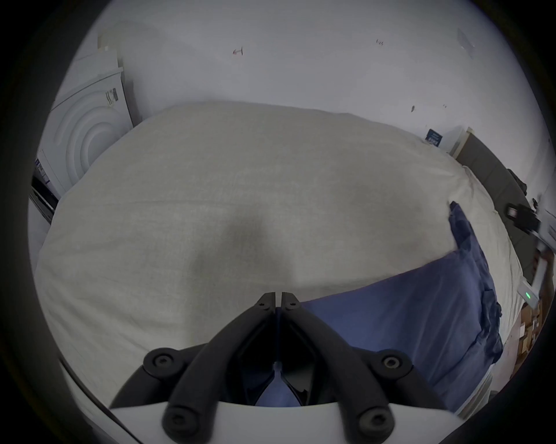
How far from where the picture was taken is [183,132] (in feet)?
1.215

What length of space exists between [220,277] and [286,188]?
0.165 metres

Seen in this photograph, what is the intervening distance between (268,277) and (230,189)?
0.147m

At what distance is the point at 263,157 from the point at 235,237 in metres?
0.182

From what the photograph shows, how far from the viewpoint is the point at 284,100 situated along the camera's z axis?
66.5 cm

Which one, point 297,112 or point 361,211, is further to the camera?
point 297,112

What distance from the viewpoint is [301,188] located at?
0.261 meters

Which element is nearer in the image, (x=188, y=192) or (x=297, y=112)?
(x=188, y=192)

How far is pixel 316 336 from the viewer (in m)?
0.060

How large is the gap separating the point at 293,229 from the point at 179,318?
0.571 feet

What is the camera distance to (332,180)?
11.19 inches

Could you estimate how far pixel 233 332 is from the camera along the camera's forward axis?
6.3 centimetres

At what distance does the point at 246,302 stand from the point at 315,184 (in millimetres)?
212

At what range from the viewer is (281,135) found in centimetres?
38.2

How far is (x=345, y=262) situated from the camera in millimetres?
193

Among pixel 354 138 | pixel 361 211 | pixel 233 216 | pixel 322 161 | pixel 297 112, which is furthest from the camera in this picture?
pixel 297 112

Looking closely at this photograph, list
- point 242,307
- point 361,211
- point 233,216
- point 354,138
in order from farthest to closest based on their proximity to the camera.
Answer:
1. point 354,138
2. point 361,211
3. point 233,216
4. point 242,307

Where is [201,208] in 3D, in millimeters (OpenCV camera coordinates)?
(-110, -20, 218)

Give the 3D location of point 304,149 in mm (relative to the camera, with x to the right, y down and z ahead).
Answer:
(58, -165, 344)

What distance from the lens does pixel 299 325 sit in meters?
0.070

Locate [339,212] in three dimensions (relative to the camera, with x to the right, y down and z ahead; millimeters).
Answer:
(94, -16, 240)

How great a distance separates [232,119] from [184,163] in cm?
26.6

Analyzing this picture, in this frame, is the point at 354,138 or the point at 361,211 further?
the point at 354,138
